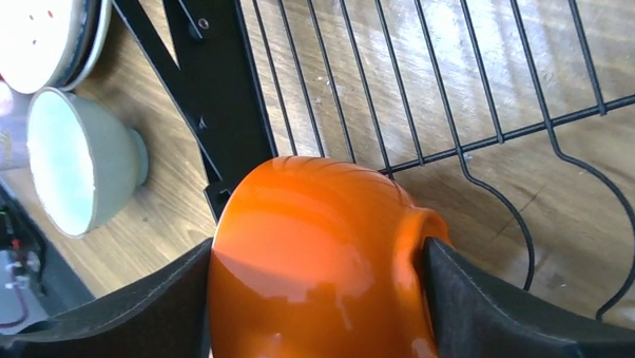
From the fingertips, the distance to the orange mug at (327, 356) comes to 42 millimetres.
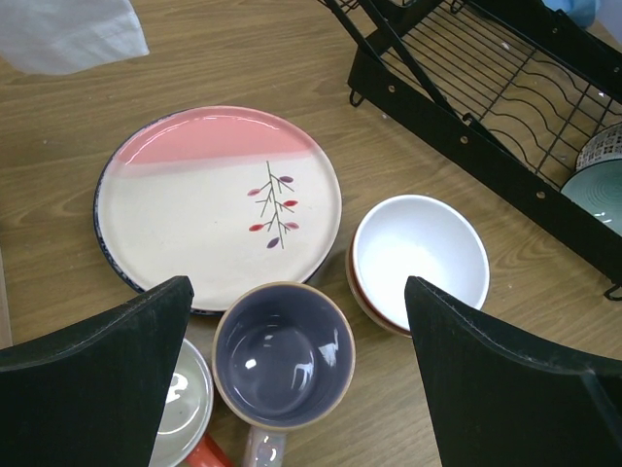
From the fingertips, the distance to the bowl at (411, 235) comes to 217 millimetres.
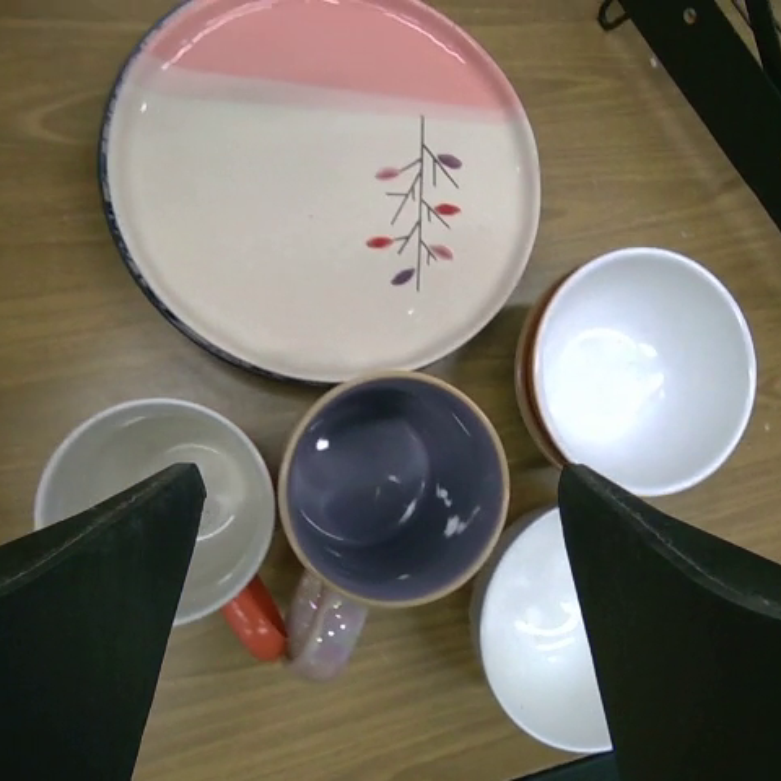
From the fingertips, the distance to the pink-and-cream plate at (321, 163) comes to 215 millimetres.
